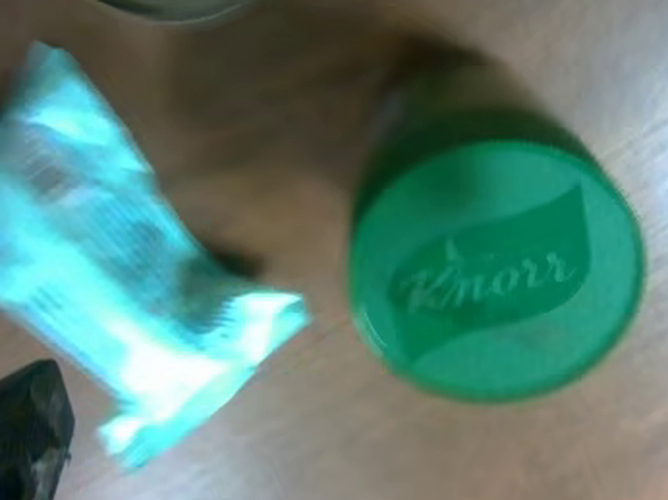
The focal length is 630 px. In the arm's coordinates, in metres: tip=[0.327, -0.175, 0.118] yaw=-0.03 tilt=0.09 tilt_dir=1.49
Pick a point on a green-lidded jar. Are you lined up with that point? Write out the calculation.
Green-lidded jar: at (497, 259)
Where the gripper would land: (389, 258)
Gap right in the image ≈ 0.023 m
Gap up in the image ≈ 0.000 m
Image right, in the arm's axes = (cos(yaw), sin(yaw)) = (cos(-0.03), sin(-0.03)) = (1.000, -0.030)
Image up, in the arm's axes = (-sin(yaw), cos(yaw)) = (0.030, 1.000)
Move = gap right × image right + gap up × image up = 0.023 × (1.000, -0.030) + 0.000 × (0.030, 1.000) = (0.023, -0.001) m
Goal = tip + move = (0.327, -0.175) + (0.023, -0.001) = (0.350, -0.176) m
Length of the move = √(0.023² + (-0.001)²) = 0.023 m
Lined up (within 0.02 m)? 0.023 ≥ 0.02, so no
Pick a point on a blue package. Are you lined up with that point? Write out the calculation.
Blue package: at (58, 240)
Where the gripper would land: (389, 258)
Gap right in the image ≈ -0.100 m
Gap up in the image ≈ -0.020 m, after correcting for the viewing angle (in raw pixels, the point is above the landing spot)
Image right, in the arm's axes = (cos(yaw), sin(yaw)) = (cos(-0.03), sin(-0.03)) = (1.000, -0.030)
Image up, in the arm's axes = (-sin(yaw), cos(yaw)) = (0.030, 1.000)
Move = gap right × image right + gap up × image up = -0.100 × (1.000, -0.030) + (-0.020) × (0.030, 1.000) = (-0.101, -0.017) m
Goal = tip + move = (0.327, -0.175) + (-0.101, -0.017) = (0.226, -0.192) m
Length of the move = √((-0.101)² + (-0.017)²) = 0.102 m
Lined up (within 0.02 m)? 0.102 ≥ 0.02, so no
